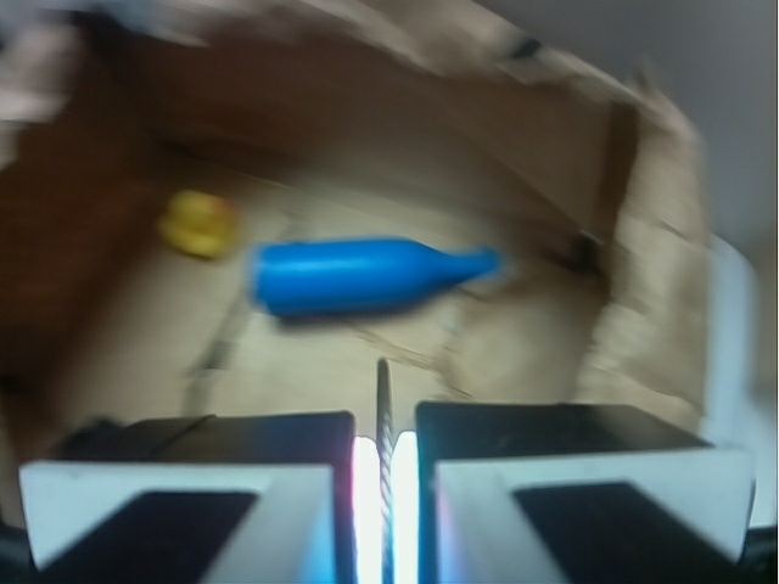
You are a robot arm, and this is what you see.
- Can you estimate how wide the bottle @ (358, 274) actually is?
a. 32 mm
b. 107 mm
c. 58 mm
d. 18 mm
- a.
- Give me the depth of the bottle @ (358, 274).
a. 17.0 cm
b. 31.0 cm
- a.
